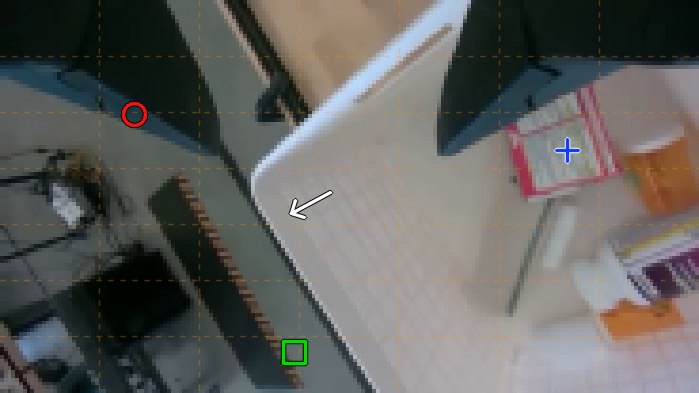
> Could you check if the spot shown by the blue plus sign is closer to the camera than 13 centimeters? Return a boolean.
False
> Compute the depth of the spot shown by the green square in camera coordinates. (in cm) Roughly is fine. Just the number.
205
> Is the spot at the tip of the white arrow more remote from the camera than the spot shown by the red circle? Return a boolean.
True
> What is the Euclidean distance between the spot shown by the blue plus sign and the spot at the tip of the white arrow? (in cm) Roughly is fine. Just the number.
25
